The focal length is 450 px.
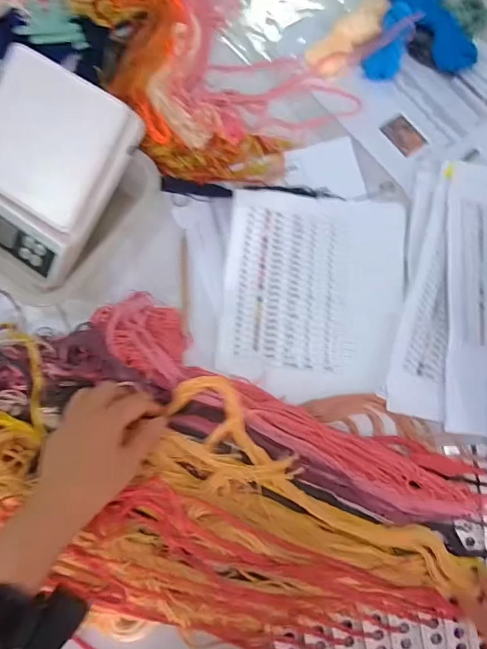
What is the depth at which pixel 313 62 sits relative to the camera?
571mm

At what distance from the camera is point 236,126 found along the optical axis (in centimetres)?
56.3

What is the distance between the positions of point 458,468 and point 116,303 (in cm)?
40.6

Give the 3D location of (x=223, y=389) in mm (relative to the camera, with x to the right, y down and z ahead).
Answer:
(-20, 67, 463)

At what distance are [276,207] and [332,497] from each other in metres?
0.329

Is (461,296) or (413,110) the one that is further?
(413,110)

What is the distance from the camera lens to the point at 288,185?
1.804 feet

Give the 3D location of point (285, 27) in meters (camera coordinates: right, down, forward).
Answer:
(0.058, -0.414, 0.619)

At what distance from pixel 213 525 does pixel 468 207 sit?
0.457 metres

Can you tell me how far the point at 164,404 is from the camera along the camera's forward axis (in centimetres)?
48.2

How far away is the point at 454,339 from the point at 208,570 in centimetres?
35.1

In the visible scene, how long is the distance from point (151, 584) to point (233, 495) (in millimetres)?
108

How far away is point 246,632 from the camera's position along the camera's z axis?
0.430 metres

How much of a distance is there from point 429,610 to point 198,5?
0.758m

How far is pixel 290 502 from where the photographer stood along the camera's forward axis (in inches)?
17.53

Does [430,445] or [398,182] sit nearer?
[430,445]

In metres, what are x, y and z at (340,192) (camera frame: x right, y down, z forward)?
(0.120, -0.164, 0.552)

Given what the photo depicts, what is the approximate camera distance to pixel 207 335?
50.8 cm

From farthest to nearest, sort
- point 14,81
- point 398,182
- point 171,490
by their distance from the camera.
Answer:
point 398,182 > point 14,81 > point 171,490

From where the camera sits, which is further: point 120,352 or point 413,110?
point 413,110

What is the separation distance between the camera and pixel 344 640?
434 millimetres

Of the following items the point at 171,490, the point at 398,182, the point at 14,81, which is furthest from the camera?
the point at 398,182

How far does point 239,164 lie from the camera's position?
0.550 meters
